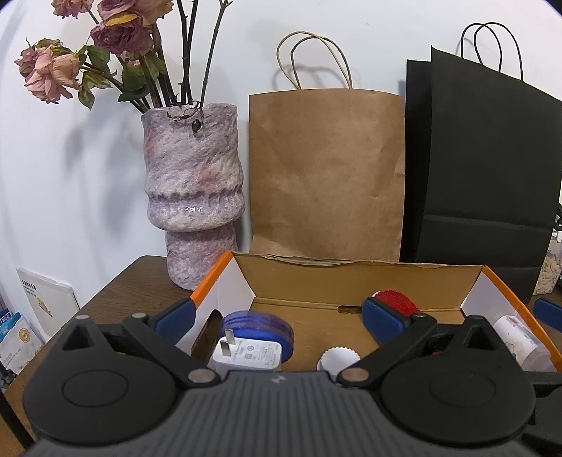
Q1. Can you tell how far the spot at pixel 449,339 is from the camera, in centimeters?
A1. 7.8 centimetres

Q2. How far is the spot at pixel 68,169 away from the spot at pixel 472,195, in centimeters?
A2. 73.2 centimetres

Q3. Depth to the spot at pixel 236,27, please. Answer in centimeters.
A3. 30.4 centimetres

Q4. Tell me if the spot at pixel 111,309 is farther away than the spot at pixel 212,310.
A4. yes

